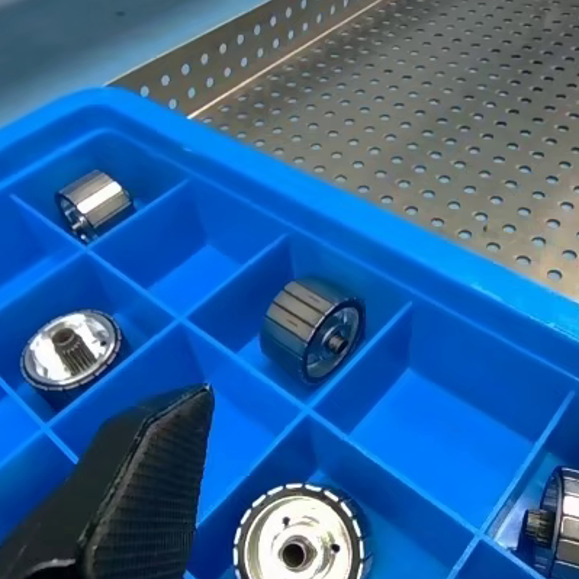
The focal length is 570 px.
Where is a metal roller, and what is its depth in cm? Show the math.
Position in the image: (315, 321)
Edge pixels: (284, 368), (337, 289)
Apparent span = √((337 − 284)² + (368 − 289)²) = 95 px
True span ≈ 3.4 cm
Depth = focal length × true span ÷ apparent span = 570 × 3.4 ÷ 95 = 20.4 cm
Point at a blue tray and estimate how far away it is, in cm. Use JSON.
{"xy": [450, 415], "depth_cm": 20.9}
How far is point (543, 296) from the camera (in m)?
0.164
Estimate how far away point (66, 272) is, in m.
0.214
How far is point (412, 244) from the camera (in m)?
0.182
